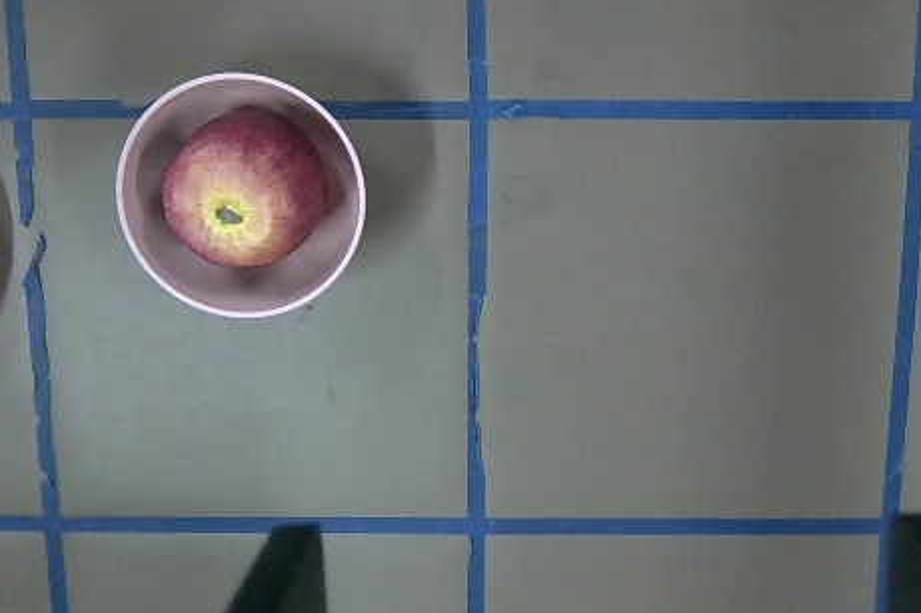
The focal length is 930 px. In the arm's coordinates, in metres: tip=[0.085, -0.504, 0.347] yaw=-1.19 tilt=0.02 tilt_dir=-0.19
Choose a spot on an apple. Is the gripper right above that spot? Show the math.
Apple: at (244, 178)
Going straight down, the gripper lands at: (553, 253)
Error right in the image ≈ -0.148 m
Error up in the image ≈ 0.050 m
Image right, in the arm's axes = (cos(yaw), sin(yaw)) = (cos(-1.19), sin(-1.19)) = (0.372, -0.928)
Image up, in the arm's axes = (-sin(yaw), cos(yaw)) = (0.928, 0.372)
Move = error right · image right + error up · image up = -0.148 · (0.372, -0.928) + 0.050 · (0.928, 0.372) = (-0.009, 0.156) m
New position = tip + move = (0.085, -0.504) + (-0.009, 0.156) = (0.076, -0.348) m
Distance to move = √((-0.009)² + 0.156²) = 0.156 m
Lined up (within 0.02 m)? 0.156 ≥ 0.02, so no
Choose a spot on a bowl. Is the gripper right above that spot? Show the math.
Bowl: at (228, 292)
Going straight down, the gripper lands at: (553, 253)
Error right in the image ≈ -0.168 m
Error up in the image ≈ -0.010 m
Image right, in the arm's axes = (cos(yaw), sin(yaw)) = (cos(-1.19), sin(-1.19)) = (0.372, -0.928)
Image up, in the arm's axes = (-sin(yaw), cos(yaw)) = (0.928, 0.372)
Move = error right · image right + error up · image up = -0.168 · (0.372, -0.928) + (-0.010) · (0.928, 0.372) = (-0.072, 0.152) m
New position = tip + move = (0.085, -0.504) + (-0.072, 0.152) = (0.013, -0.352) m
Distance to move = √((-0.072)² + 0.152²) = 0.168 m
Lined up (within 0.02 m)? 0.168 ≥ 0.02, so no
